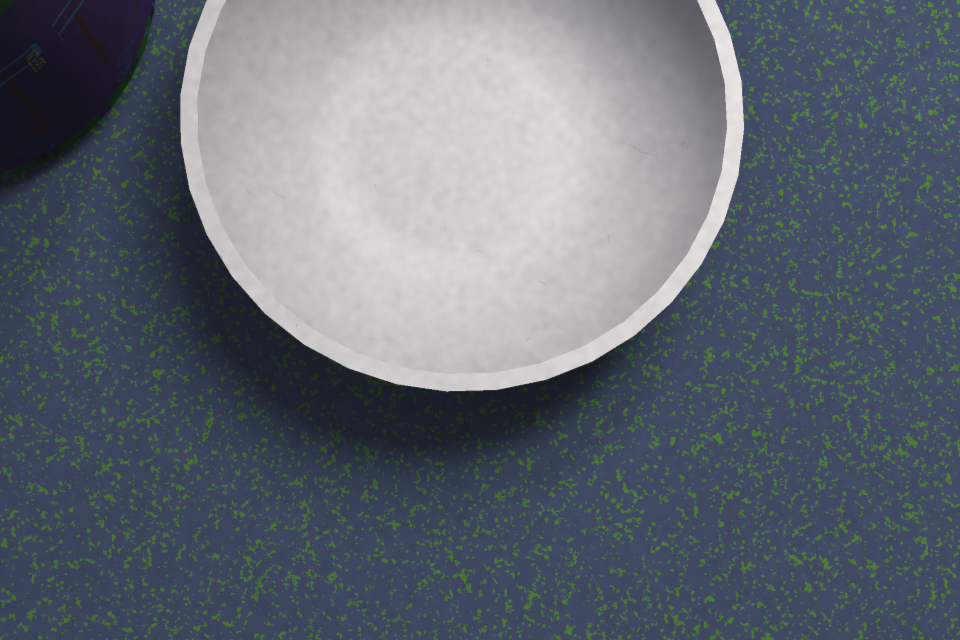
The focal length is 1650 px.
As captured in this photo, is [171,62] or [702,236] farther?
[171,62]

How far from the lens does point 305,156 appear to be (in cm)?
31.3

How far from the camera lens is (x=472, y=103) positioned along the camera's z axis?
0.318 m

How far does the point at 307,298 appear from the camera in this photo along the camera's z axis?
0.296 meters

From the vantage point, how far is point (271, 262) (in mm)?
296

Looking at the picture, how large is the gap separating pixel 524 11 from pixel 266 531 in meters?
0.111

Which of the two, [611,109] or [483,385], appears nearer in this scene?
[483,385]

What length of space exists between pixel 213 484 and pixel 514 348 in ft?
0.208

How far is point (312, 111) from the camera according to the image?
0.315 meters

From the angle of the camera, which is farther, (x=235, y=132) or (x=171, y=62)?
(x=171, y=62)

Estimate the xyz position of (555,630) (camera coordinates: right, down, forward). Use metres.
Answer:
(0.014, 0.058, 0.307)

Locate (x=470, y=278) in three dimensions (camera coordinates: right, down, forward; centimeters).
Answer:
(-0.2, -0.8, 31.3)

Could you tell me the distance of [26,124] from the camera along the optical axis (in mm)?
291

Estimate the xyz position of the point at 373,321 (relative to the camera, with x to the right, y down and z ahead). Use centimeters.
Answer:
(-1.9, 0.0, 30.0)

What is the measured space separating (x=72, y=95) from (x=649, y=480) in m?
0.127

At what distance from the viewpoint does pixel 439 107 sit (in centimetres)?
31.8

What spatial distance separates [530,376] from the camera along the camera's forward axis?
0.934 feet

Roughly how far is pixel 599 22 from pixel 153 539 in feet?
0.422

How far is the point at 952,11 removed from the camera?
1.073 ft

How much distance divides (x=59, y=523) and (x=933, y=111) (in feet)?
0.608

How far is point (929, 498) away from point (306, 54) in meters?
0.145
